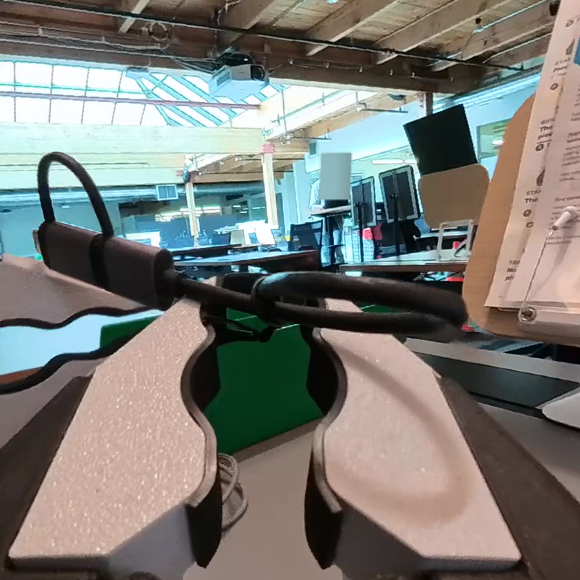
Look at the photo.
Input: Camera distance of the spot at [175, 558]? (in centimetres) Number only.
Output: 6.8
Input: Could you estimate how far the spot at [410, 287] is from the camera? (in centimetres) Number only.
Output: 8.6
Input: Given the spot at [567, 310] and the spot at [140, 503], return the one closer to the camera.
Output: spot at [140, 503]
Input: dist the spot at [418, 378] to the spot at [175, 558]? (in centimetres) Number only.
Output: 5.4
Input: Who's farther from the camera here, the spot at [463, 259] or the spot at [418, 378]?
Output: spot at [463, 259]
